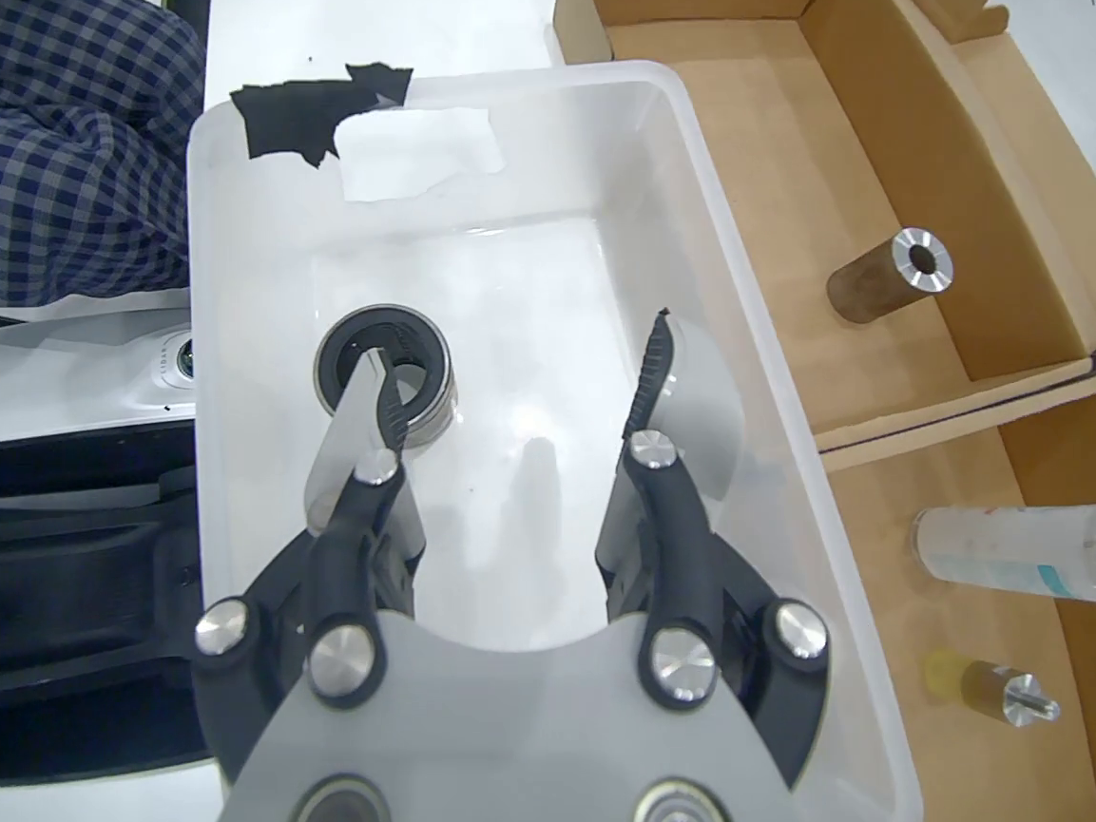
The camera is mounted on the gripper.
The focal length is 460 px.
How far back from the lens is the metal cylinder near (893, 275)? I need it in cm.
Estimated at 23.0 cm.

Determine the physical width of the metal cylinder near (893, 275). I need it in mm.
Probably around 36 mm.

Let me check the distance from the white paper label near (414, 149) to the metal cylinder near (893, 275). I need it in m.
Estimated: 0.286 m.

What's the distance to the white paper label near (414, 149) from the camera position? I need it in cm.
Depth: 28.6 cm.

